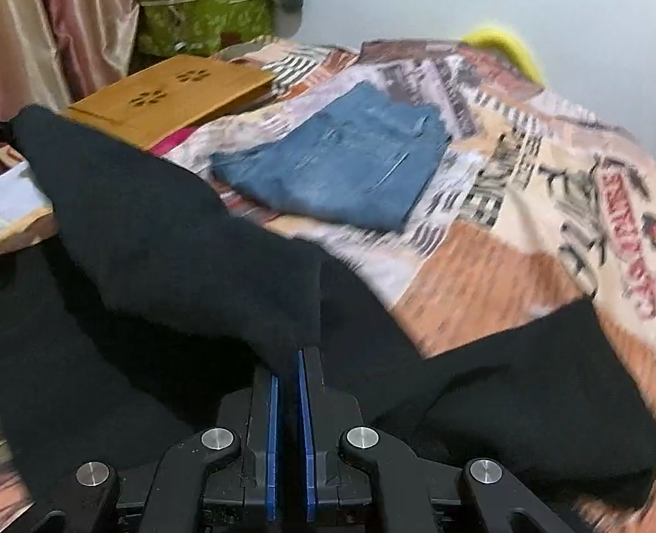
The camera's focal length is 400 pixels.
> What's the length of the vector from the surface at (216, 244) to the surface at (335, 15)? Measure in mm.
Around 1689 millimeters, point to point.
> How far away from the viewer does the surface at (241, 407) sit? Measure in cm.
8.7 centimeters.
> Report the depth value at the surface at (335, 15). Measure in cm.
Maybe 146.9 centimeters.
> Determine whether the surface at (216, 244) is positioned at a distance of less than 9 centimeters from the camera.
No.
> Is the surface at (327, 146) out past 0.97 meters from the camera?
No.
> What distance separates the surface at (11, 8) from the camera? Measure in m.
It's about 0.896 meters away.
